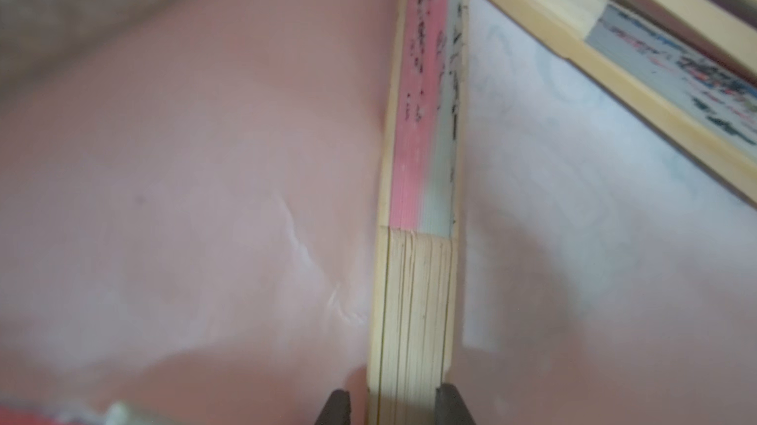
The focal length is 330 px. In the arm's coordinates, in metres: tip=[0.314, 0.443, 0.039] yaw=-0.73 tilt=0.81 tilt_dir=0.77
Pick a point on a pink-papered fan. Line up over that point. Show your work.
Pink-papered fan: pixel (417, 308)
Going straight down, the gripper lands at: (371, 403)
Gap right in the picture ≈ 0.013 m
Gap up in the picture ≈ 0.024 m
Picture right, in the arm's axes = (cos(yaw), sin(yaw)) = (cos(-0.73), sin(-0.73)) = (0.745, -0.667)
Picture up, in the arm's axes = (-sin(yaw), cos(yaw)) = (0.667, 0.745)
Move = gap right × picture right + gap up × picture up = 0.013 × (0.745, -0.667) + 0.024 × (0.667, 0.745) = (0.026, 0.009) m
Goal = tip + move = (0.314, 0.443) + (0.026, 0.009) = (0.340, 0.452) m
Length of the move = √(0.026² + 0.009²) = 0.028 m
Lined up to begin with (within 0.02 m)? 0.028 ≥ 0.02, so no
